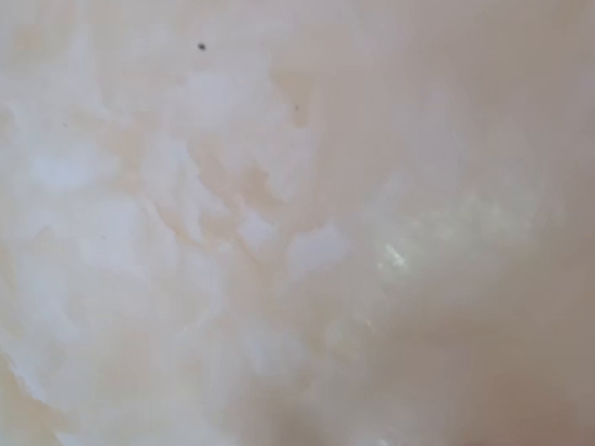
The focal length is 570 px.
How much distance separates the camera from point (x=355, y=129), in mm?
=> The z-distance from the camera to point (x=355, y=129) is 102 millimetres.
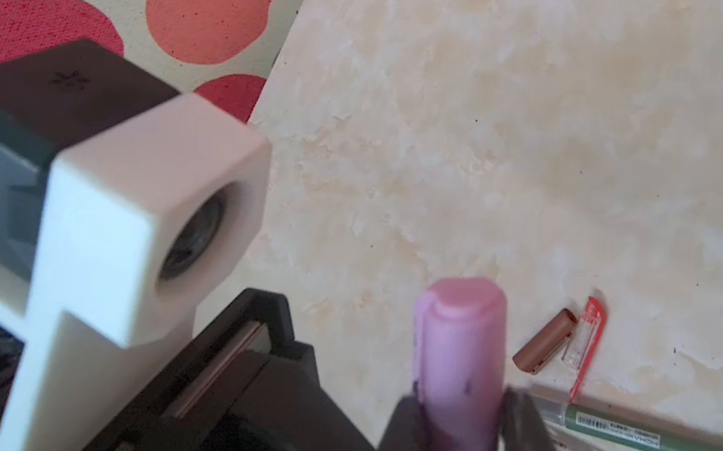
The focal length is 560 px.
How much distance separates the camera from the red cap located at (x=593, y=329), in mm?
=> The z-distance from the camera to the red cap located at (x=593, y=329) is 304 millimetres.
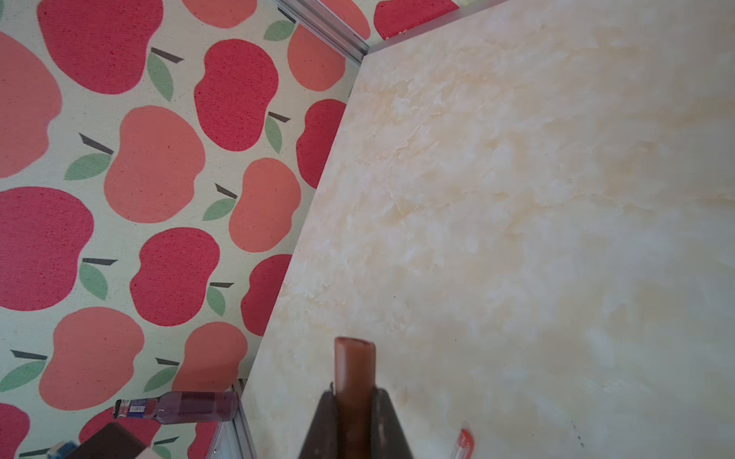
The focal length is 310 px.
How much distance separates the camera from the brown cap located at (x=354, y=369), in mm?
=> The z-distance from the camera to the brown cap located at (x=354, y=369) is 87 millimetres.
